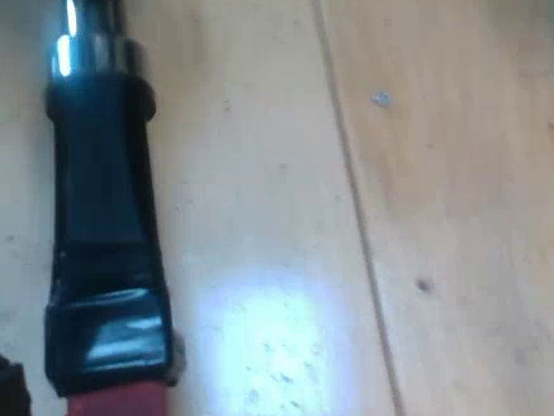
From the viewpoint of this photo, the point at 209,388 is 253 mm away.
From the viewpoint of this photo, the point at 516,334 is 260 mm away.
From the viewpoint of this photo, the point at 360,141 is 280 mm away.
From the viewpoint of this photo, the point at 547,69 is 289 mm away.
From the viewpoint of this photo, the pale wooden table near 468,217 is 272 mm away.
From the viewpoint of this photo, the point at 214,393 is 253 mm away.
